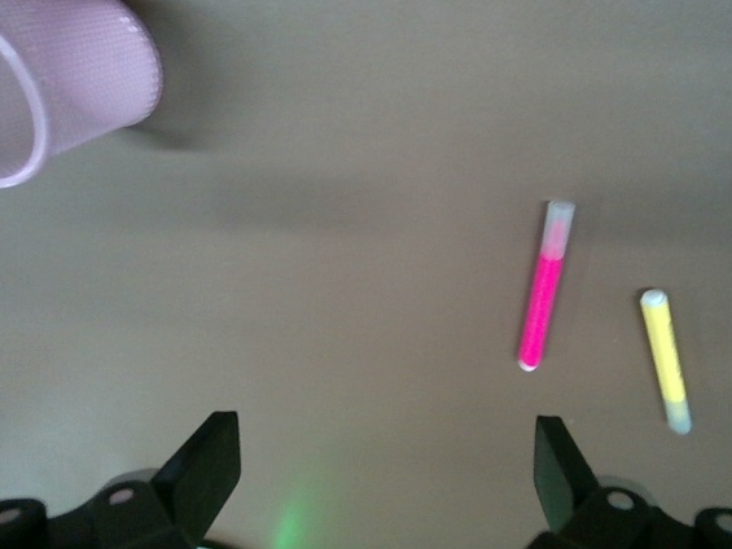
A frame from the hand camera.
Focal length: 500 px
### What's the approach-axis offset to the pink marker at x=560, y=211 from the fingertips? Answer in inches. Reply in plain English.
Roughly 6.0 inches ahead of the tips.

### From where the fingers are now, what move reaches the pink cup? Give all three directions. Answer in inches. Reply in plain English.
6.1 inches left, 6.0 inches up and 3.6 inches forward in the hand's frame.

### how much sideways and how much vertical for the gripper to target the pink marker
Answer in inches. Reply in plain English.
About 3.8 inches right and 3.0 inches up.

